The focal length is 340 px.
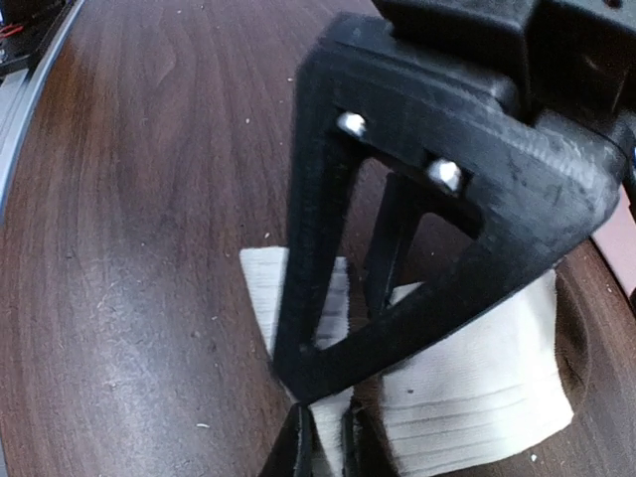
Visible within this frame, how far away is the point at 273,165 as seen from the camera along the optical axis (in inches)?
6.04

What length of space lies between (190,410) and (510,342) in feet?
0.419

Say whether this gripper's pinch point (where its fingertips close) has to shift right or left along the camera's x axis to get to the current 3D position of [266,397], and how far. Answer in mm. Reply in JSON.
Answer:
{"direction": "left", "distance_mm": 20}

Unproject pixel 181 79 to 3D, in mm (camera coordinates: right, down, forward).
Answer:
(-86, -95, 177)

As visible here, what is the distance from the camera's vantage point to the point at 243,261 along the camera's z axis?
12.6cm

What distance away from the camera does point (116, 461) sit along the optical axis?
3.11 inches

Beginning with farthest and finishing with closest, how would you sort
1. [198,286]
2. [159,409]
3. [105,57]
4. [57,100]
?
[105,57], [57,100], [198,286], [159,409]

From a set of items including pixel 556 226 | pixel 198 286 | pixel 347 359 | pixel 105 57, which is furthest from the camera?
pixel 105 57

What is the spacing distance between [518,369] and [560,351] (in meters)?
0.032

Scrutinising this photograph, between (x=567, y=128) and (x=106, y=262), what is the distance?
14.6 centimetres

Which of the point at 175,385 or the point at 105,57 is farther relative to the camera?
the point at 105,57

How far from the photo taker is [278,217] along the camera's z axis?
0.140 m

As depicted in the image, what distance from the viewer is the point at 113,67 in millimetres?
177

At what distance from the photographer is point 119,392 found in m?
0.092

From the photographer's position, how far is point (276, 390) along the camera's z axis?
105 millimetres

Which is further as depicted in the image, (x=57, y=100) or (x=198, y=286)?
(x=57, y=100)

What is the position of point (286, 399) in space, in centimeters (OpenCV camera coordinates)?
(-1.2, 5.5, 10.3)

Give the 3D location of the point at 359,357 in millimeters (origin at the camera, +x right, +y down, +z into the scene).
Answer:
(8, 26, 68)

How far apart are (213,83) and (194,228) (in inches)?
3.96

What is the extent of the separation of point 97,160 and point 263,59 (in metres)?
0.125

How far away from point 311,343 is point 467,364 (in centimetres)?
7.4

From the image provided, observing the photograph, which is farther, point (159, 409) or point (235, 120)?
point (235, 120)

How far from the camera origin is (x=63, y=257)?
0.110m

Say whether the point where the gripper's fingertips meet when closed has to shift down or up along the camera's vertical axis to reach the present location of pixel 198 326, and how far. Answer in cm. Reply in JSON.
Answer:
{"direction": "up", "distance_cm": 2.3}

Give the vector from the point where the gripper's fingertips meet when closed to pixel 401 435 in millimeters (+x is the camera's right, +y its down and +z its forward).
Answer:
(26, 15, 9)

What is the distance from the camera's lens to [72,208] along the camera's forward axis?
4.79 inches

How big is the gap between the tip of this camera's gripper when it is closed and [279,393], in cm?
2.0
